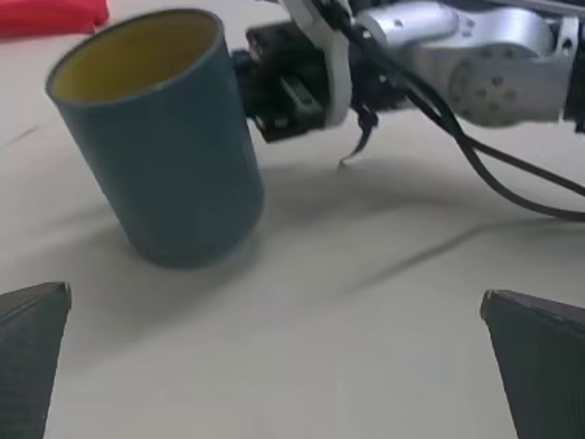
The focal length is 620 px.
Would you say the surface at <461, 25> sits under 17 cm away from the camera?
No
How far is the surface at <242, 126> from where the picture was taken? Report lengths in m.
0.289
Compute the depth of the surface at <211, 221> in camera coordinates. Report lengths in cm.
28.7
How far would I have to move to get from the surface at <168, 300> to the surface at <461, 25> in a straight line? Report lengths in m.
0.222
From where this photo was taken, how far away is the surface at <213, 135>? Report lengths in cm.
26.8
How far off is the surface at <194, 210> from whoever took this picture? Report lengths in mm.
279
